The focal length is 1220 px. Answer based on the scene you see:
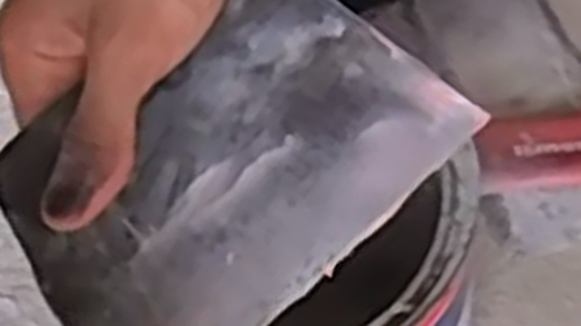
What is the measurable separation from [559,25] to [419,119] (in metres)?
0.40

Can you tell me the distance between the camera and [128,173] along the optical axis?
0.38 m

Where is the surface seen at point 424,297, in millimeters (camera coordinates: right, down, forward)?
(47, 47, 428)

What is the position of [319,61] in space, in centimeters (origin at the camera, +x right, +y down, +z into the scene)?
(0.9, -3.1, 37.6)

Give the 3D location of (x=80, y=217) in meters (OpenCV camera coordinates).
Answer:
(-0.063, 0.016, 0.383)

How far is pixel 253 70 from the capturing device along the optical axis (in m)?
0.38

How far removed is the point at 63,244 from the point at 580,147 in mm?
364

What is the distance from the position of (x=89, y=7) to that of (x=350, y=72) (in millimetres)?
79

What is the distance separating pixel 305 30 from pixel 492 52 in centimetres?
36.7

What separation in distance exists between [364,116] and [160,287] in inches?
3.25

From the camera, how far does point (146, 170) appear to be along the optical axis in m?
0.39

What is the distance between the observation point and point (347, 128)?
372 millimetres

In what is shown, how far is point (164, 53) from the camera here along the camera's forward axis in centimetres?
36.7

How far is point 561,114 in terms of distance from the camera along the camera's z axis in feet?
2.27

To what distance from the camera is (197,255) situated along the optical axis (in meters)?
0.38

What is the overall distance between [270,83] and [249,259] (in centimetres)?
5.4

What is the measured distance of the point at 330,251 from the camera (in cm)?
37.0

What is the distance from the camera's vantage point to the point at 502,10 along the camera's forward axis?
2.440 feet
